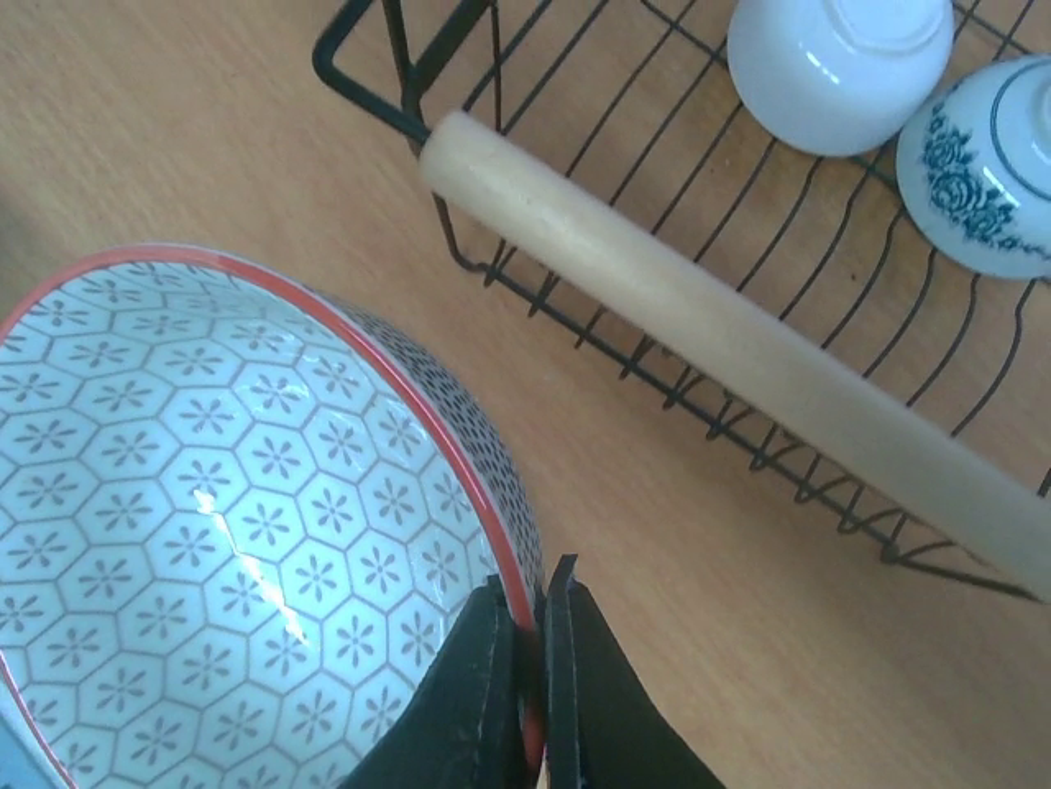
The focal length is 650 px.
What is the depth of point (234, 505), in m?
0.139
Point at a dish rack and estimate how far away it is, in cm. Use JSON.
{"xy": [812, 237], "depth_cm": 35.5}
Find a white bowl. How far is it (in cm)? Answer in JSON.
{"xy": [976, 147], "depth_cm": 31.2}
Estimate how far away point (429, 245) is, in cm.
34.2
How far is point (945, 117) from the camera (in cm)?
32.6
